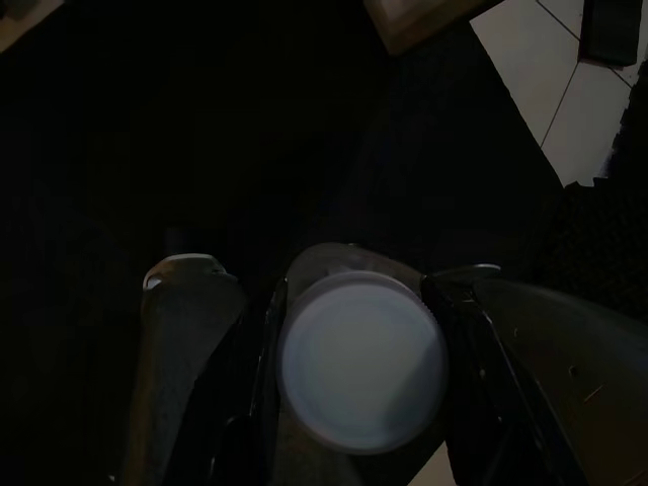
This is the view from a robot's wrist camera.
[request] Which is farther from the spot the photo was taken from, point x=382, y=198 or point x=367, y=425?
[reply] point x=382, y=198
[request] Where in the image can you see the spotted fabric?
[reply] no spotted fabric in this image
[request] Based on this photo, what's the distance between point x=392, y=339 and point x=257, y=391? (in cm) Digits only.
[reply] 3.0
